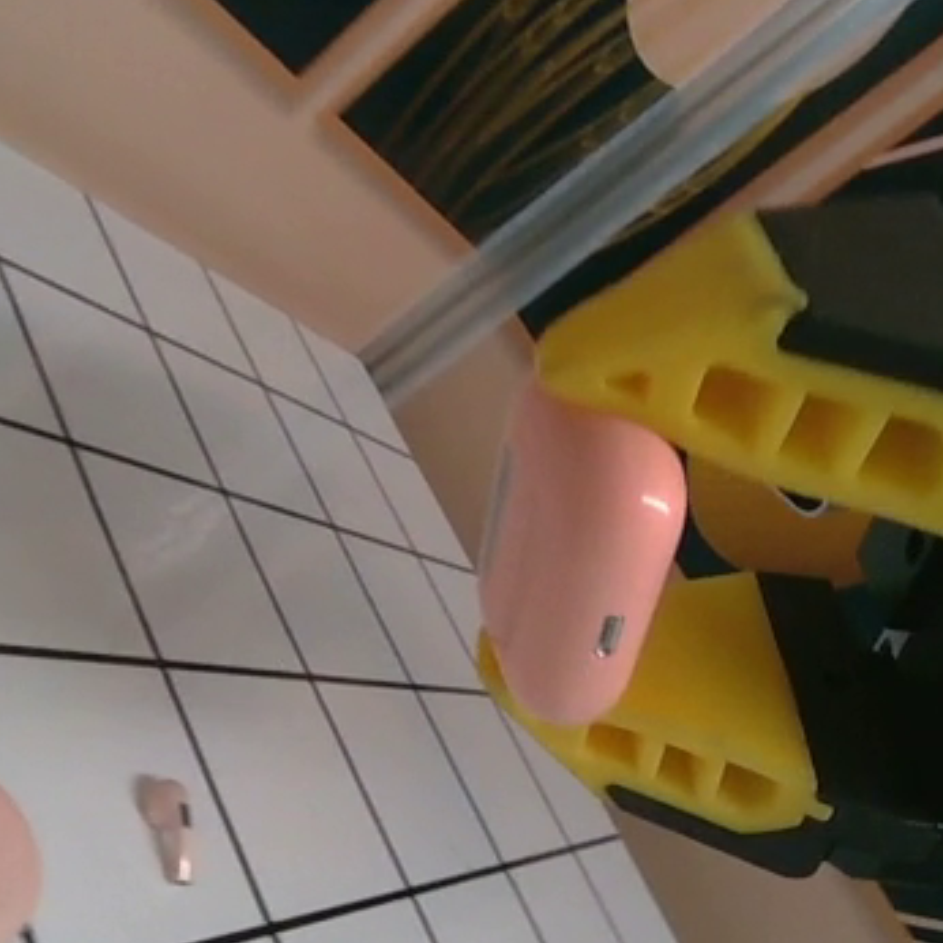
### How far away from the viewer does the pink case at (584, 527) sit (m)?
0.158 m or so.

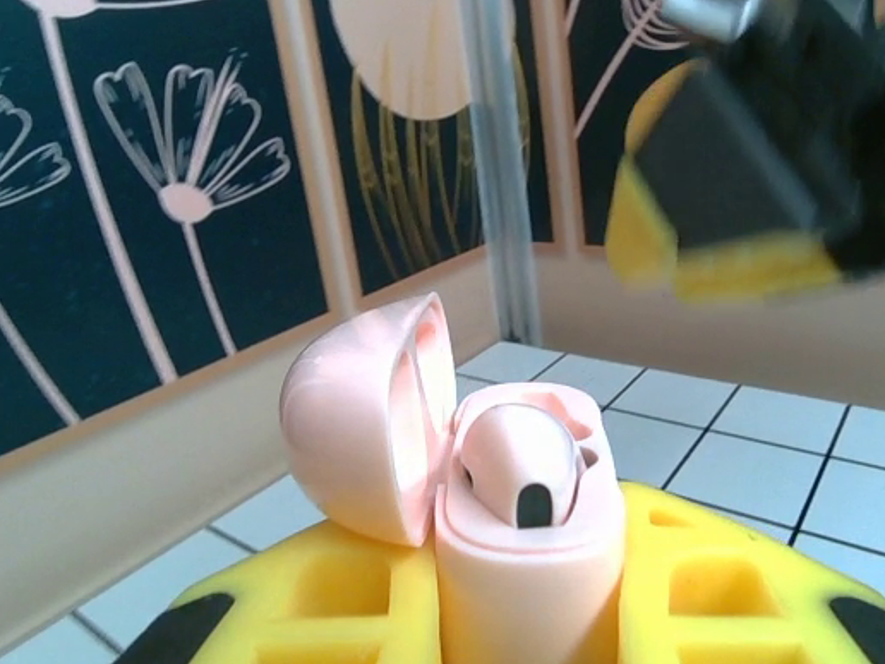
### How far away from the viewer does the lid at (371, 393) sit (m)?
0.069 m or so.

